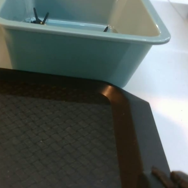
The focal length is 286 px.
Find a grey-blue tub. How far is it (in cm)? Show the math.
Location: (77, 52)
Opposite edges: (6, 43), (165, 43)
Apparent size = 165 - 6 = 159 px
Physical size ≈ 19.6 cm
Distance from the camera = focal length × physical size / apparent size = 286 × 19.6 / 159 = 35.3 cm
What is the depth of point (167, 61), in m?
0.503
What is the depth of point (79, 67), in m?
0.392
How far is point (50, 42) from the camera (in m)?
0.360
